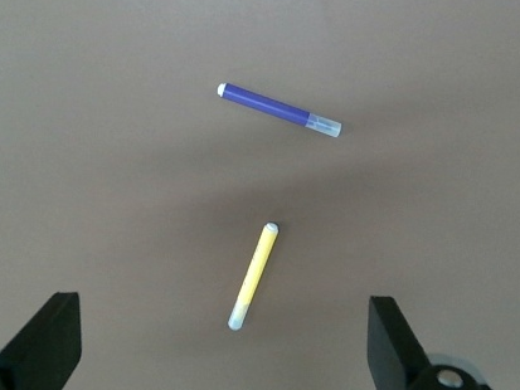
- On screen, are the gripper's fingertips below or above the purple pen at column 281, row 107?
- The gripper's fingertips appear below the purple pen at column 281, row 107 in the picture.
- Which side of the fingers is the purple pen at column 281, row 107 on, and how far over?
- I'd say 3.5 cm right.
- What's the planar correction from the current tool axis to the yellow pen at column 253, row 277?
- Move 0.6 cm right and 14.0 cm down.
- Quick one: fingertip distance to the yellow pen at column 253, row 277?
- I estimate 38.6 cm.
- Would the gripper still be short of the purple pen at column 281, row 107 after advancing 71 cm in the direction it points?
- No.
